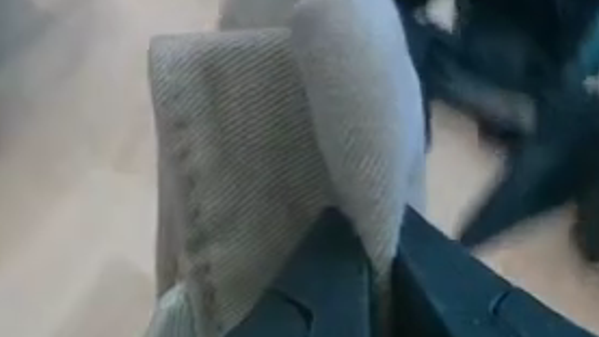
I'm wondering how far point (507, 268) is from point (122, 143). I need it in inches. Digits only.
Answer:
12
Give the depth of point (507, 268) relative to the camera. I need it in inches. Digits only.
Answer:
21
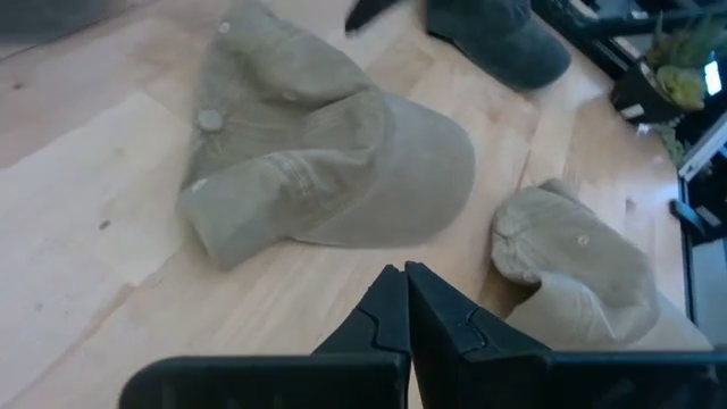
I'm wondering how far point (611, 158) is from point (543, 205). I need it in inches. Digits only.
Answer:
8
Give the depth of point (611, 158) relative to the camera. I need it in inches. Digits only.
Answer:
18
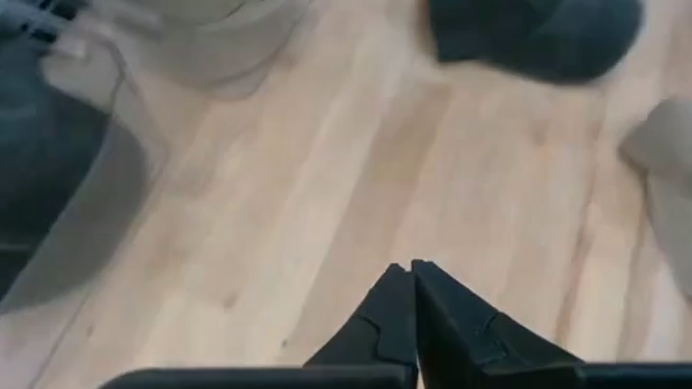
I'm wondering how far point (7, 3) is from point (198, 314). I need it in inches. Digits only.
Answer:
12
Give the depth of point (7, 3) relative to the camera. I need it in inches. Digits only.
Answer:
15
